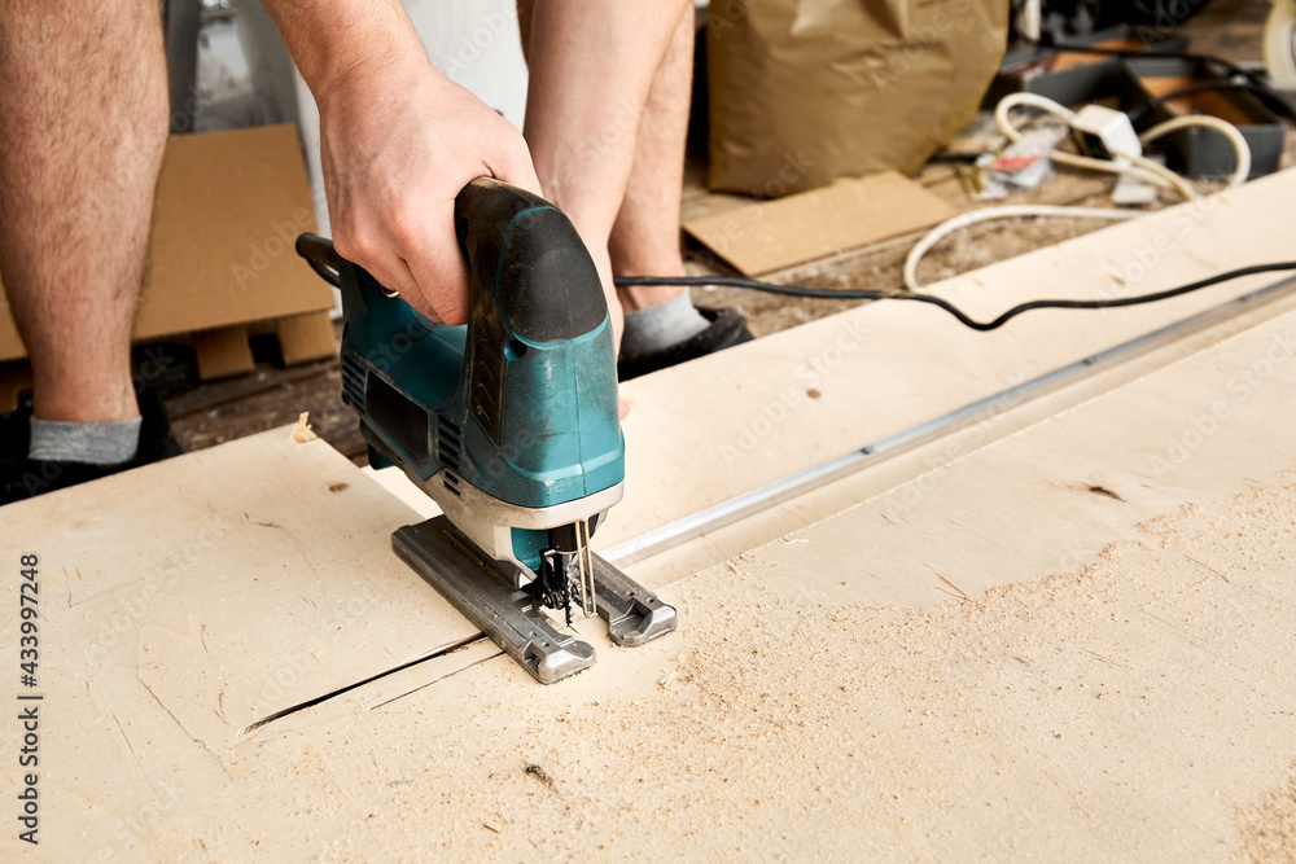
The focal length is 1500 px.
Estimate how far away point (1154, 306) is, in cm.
106.4
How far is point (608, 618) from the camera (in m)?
0.768
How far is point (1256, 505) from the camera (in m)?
0.829
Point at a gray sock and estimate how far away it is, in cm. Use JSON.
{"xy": [84, 442], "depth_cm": 100.8}
